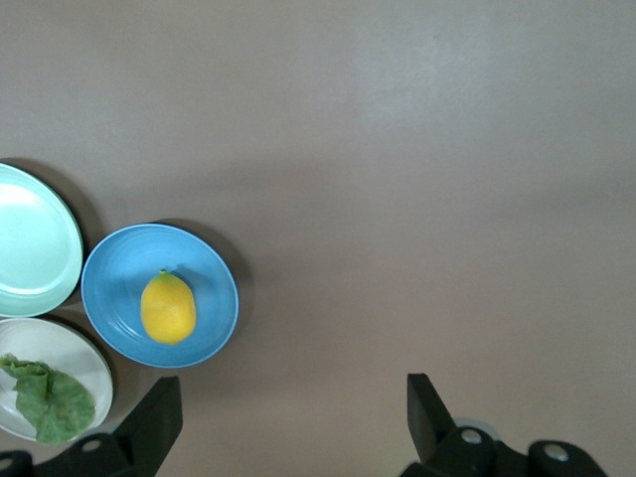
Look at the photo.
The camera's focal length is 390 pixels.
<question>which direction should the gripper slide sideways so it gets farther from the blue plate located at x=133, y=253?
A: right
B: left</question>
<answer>A</answer>
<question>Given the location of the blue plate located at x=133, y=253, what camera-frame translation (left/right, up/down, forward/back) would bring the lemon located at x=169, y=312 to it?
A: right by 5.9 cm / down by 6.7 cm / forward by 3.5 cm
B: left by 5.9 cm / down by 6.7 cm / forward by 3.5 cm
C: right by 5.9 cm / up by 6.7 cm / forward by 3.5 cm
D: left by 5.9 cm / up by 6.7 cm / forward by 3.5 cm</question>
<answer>D</answer>
